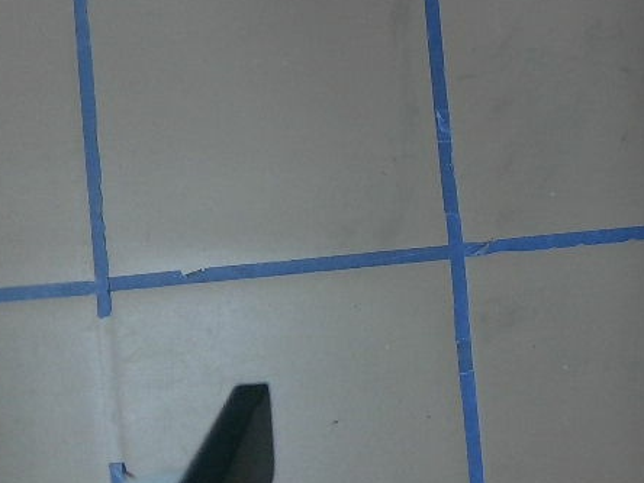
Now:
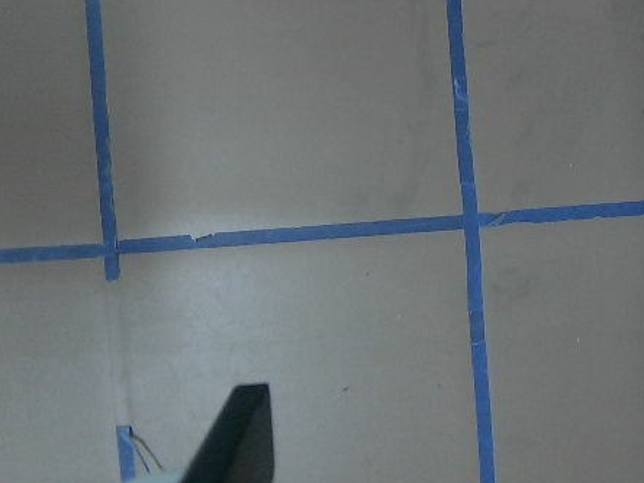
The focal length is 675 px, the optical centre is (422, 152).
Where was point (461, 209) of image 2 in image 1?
[447, 239]
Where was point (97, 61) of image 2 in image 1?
[88, 102]
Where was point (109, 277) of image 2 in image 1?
[101, 314]
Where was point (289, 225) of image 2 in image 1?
[277, 259]
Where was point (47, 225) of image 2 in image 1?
[39, 264]
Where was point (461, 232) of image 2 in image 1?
[447, 262]
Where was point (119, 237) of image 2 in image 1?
[111, 274]
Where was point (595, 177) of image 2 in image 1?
[578, 205]
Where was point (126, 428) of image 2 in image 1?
[119, 465]
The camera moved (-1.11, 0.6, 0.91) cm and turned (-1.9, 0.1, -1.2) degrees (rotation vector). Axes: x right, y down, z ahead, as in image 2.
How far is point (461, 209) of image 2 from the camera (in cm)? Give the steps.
Match in image 1: (447, 239)
Lens distortion: small
Without the rotation = (447, 239) rotated by (1.9, -0.1, 1.2) degrees = (444, 217)
Parallax in x = 444 − 461 = -17 px
Pixels from centre = 444 − 422 = 22 px
Depth = (focal length × move right − pixels from centre × move ahead) ÷ parallax = (675 × (-1.11) − 22 × 0.91) ÷ (-17) = (-749.25 − 20.02) ÷ (-17) = -769.27 ÷ (-17) = 45.3 cm
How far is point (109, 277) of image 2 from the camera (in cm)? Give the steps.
Match in image 1: (101, 314)
Lens distortion: small
Without the rotation = (101, 314) rotated by (1.9, -0.1, 1.2) degrees = (99, 284)
Parallax in x = 99 − 109 = -10 px
Pixels from centre = 99 − 422 = -323 px
Depth = (focal length × move right − pixels from centre × move ahead) ÷ parallax = (675 × (-1.11) − (-323) × 0.91) ÷ (-10) = (-749.25 − (-293.93)) ÷ (-10) = -455.32 ÷ (-10) = 45.5 cm
